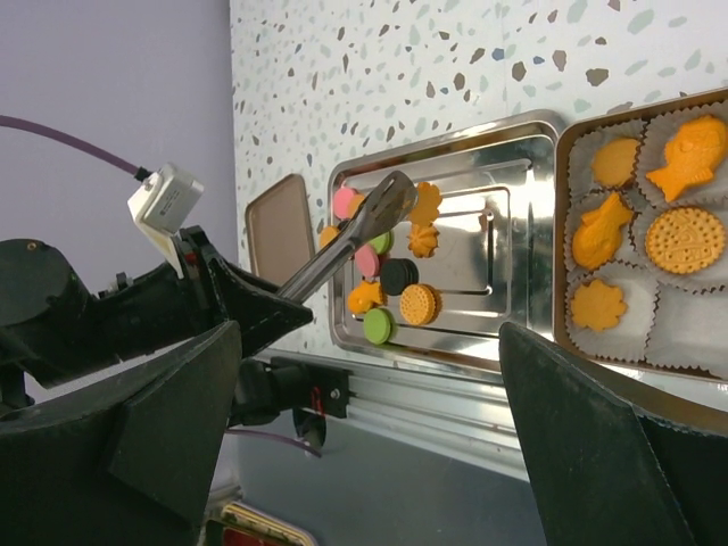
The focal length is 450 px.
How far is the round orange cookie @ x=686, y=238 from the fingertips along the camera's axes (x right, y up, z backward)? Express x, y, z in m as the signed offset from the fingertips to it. (0.225, 0.048, -0.165)
